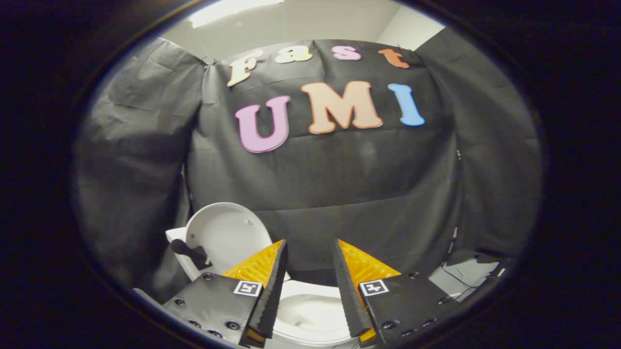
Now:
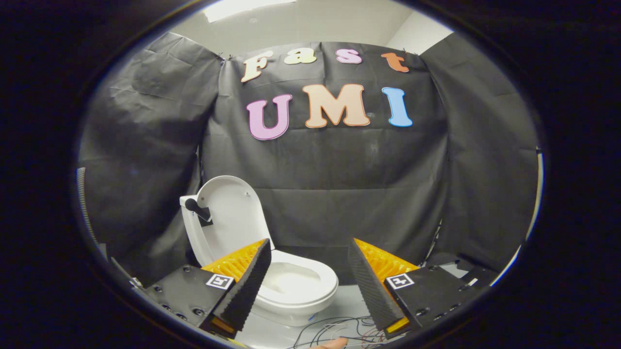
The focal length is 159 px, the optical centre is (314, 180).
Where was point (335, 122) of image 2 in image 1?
[344, 125]
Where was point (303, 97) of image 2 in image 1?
[303, 97]
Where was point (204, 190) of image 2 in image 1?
[193, 224]
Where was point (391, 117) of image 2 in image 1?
[402, 116]
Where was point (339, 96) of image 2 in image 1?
[345, 95]
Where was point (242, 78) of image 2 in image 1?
[229, 82]
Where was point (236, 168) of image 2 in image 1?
[230, 189]
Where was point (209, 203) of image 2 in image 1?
[203, 239]
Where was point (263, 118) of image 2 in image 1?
[256, 127]
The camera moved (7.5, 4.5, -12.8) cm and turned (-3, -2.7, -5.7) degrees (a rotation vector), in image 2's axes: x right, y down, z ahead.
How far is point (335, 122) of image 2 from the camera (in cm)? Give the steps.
In image 1: (344, 125)
Lens distortion: too large to triangulate
Estimated depth ≈ 73.2 cm
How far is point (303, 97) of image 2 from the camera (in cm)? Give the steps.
In image 1: (303, 97)
Lens distortion: too large to triangulate
Estimated depth ≈ 73.8 cm
